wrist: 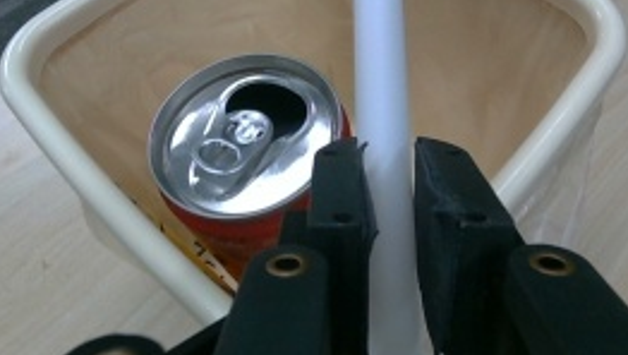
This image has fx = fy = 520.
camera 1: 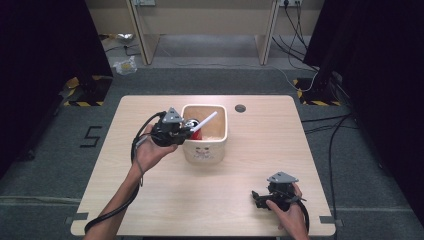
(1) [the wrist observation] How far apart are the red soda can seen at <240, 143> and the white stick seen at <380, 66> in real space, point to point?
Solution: 4.8 centimetres
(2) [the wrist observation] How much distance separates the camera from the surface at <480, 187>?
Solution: 8.6 centimetres
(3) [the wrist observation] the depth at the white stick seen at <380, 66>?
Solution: 11.2 centimetres
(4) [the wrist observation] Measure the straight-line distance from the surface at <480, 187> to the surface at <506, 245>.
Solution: 1.3 centimetres
